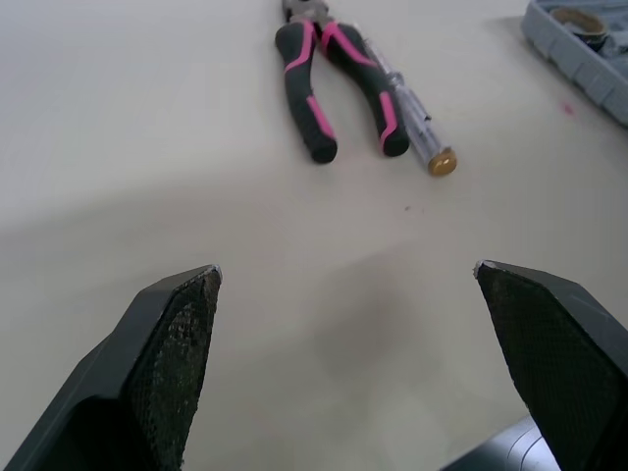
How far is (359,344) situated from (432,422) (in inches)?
1.26

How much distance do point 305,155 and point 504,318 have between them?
0.351 ft

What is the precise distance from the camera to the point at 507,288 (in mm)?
89

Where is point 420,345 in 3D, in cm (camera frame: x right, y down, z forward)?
(3.5, 3.6, 13.0)

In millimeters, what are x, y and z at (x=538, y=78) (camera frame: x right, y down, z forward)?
(135, -98, 233)

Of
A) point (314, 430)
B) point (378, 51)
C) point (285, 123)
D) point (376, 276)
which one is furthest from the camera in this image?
point (378, 51)

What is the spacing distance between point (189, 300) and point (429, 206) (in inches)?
4.57

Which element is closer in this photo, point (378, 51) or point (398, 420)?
point (398, 420)

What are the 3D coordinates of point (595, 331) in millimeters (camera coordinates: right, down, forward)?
(47, 16, 64)

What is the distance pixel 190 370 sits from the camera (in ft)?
0.26

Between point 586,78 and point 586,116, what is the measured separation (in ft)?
0.09

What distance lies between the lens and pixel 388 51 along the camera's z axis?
226 millimetres

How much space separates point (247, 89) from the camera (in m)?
0.19

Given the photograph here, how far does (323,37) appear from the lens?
209 mm

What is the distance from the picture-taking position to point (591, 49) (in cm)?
22.6

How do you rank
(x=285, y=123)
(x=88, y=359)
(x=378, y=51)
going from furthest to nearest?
(x=378, y=51), (x=285, y=123), (x=88, y=359)

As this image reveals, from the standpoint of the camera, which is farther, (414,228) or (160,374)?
(414,228)

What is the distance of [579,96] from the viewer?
22.7 cm

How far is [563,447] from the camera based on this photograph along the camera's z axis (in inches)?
2.71

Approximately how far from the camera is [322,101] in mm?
189

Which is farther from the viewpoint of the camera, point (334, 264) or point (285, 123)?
point (285, 123)

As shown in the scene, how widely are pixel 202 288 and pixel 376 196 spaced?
0.311 feet

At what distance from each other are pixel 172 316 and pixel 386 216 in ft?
0.35
